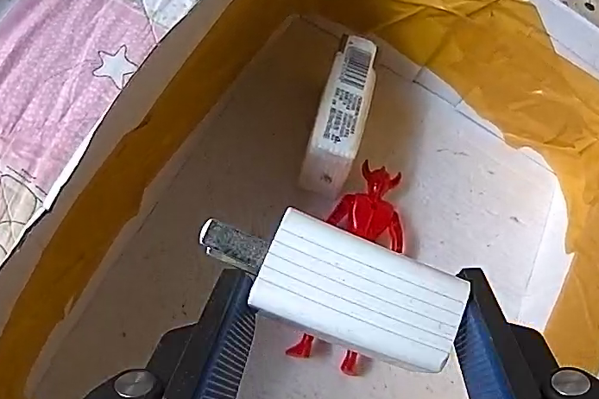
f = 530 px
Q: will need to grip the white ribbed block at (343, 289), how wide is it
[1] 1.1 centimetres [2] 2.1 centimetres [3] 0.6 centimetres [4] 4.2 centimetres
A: 2
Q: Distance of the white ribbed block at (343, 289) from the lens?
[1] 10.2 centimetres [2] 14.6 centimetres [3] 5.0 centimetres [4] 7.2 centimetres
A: 1
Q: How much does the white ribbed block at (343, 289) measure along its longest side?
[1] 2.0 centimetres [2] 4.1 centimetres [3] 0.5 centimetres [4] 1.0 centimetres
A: 2
